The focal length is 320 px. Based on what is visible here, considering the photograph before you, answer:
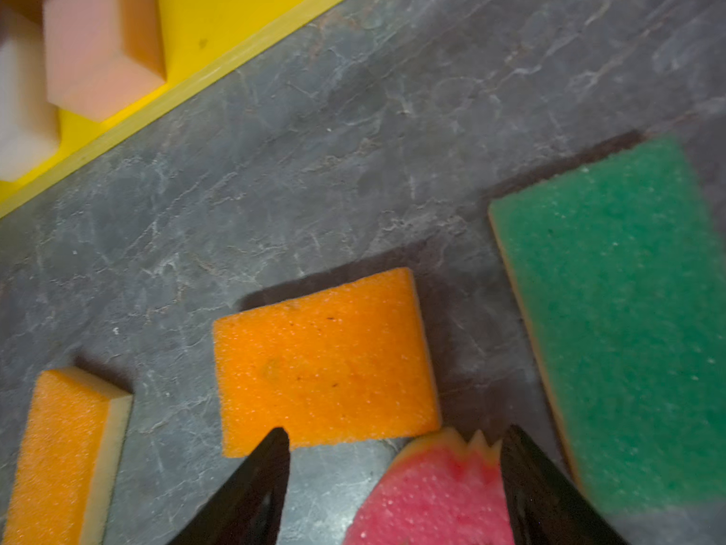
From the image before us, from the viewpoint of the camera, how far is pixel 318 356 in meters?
0.158

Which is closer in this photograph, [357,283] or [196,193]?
[357,283]

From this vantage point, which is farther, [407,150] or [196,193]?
[196,193]

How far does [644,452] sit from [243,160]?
0.787ft

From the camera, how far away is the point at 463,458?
0.404ft

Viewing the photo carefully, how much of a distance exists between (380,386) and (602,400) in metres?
0.085

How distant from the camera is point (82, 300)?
26.5 centimetres

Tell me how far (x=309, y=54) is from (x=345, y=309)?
15.1 centimetres

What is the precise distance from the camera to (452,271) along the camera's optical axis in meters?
0.154

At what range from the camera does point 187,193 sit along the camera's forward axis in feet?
0.752

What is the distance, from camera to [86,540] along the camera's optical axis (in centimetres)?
22.3

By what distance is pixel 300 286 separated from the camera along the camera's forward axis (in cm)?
18.8

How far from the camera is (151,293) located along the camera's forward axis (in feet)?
0.770

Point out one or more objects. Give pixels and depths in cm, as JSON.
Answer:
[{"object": "orange sponge", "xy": [325, 363], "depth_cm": 15.6}, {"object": "round pink sponge", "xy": [433, 495], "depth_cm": 11.4}, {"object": "green sponge", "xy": [654, 333], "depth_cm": 10.3}]

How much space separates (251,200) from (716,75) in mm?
234

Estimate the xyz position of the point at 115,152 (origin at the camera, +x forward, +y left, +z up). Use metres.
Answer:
(0.264, 0.192, 0.088)

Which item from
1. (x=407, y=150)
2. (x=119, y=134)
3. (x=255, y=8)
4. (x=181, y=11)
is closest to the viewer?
(x=407, y=150)

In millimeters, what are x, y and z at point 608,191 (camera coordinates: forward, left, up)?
(112, -93, 29)
